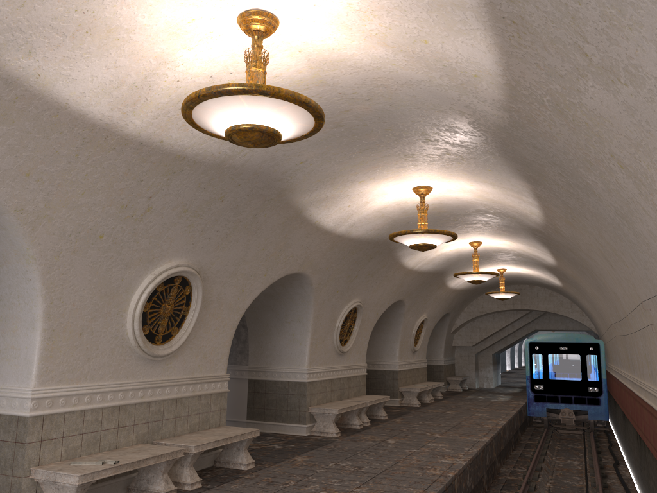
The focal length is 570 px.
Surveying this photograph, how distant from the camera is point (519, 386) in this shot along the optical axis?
25.0 m

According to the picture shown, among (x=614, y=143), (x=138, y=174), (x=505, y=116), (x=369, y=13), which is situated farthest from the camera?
(x=138, y=174)

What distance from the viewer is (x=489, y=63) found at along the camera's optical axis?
151 inches

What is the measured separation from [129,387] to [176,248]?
1.67 m

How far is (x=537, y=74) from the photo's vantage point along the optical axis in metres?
3.48

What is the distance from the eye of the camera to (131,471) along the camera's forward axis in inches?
255

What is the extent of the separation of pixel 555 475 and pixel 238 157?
35.7 feet

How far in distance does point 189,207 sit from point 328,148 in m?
1.73

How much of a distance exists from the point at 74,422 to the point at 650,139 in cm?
562

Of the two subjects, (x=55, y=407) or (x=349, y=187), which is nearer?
(x=55, y=407)

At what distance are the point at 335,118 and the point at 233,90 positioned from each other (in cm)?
248

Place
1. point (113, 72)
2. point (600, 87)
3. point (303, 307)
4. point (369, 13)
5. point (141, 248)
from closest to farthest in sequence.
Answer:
point (600, 87) → point (369, 13) → point (113, 72) → point (141, 248) → point (303, 307)

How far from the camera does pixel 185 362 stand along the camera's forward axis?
744cm

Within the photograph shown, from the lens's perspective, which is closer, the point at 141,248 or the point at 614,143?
the point at 614,143

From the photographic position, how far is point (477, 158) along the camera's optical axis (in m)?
6.56

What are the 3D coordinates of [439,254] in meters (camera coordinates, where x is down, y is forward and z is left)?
(0.19, 13.58, -2.66)

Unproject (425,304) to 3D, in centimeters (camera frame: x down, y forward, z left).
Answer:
(175, 1716, -293)

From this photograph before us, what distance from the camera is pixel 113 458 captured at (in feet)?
18.9

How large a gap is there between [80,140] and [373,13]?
8.76 ft

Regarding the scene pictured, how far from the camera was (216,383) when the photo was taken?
807 centimetres

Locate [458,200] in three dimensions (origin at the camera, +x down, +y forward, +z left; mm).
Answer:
(-738, 9150, -2089)

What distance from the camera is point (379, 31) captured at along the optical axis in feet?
13.4

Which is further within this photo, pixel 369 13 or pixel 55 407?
pixel 55 407
